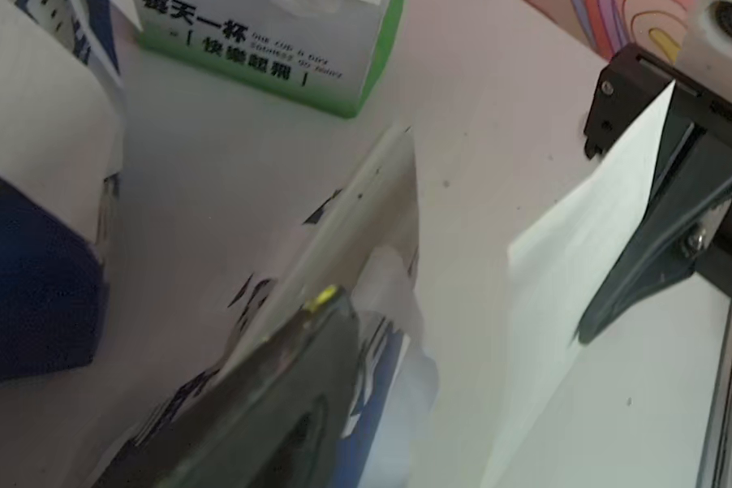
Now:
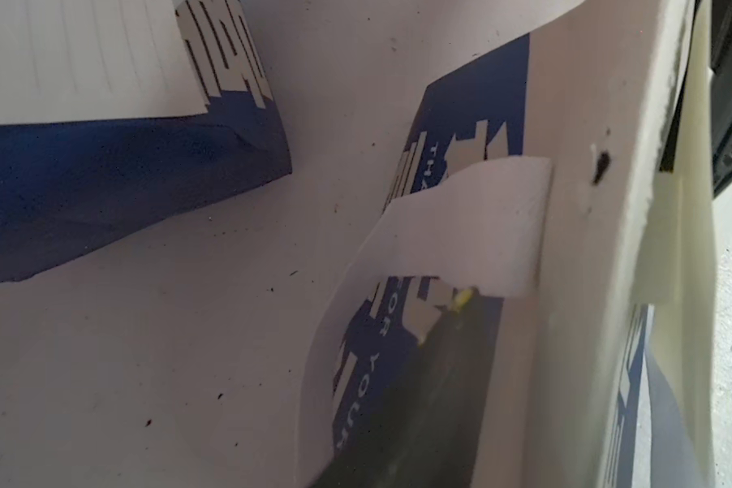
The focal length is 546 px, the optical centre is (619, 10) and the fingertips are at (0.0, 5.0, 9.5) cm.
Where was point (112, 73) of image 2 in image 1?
[69, 193]
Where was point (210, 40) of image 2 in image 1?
[99, 217]
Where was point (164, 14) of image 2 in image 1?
[102, 173]
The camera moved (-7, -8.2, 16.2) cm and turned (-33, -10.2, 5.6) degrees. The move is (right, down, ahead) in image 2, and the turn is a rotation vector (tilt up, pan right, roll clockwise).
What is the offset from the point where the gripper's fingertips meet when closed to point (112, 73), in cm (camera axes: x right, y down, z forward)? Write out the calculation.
Match in image 1: (69, 193)
Lens distortion: small, but non-square pixels can throw off triangulation
Estimated depth ≈ 15.6 cm
Right of the camera ≈ -14.6 cm
Down from the camera ≈ 1.7 cm
From the fingertips = (right, down, depth) - fingertips = (-14.6, 1.7, 15.6) - (0.0, 5.0, 9.5) = (-14.6, -3.3, 6.1) cm
Is that point where the fingertips would close? no
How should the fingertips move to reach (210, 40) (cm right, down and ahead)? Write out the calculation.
Match in image 1: (99, 217)
Lens distortion: small, but non-square pixels can throw off triangulation
Estimated depth ≈ 24.0 cm
Right of the camera ≈ -18.1 cm
Down from the camera ≈ 1.2 cm
From the fingertips = (right, down, depth) - fingertips = (-18.1, 1.2, 24.0) - (0.0, 5.0, 9.5) = (-18.1, -3.8, 14.5) cm
Is that point where the fingertips would close? no
